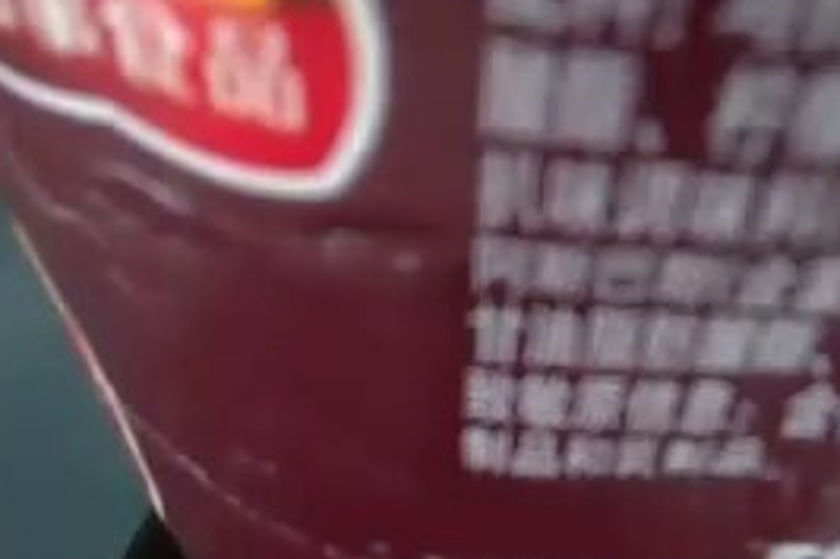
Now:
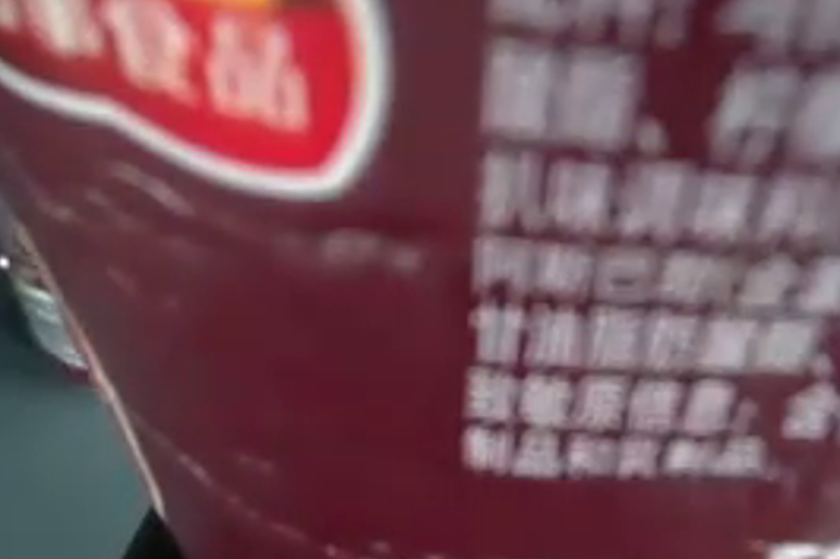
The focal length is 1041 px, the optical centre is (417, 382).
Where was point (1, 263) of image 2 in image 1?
hidden
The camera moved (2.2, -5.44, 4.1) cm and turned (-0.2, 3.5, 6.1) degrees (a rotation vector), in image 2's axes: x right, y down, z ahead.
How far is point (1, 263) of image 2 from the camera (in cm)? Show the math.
Same point in image 1: hidden, so can't triangulate
Depth: about 37.1 cm
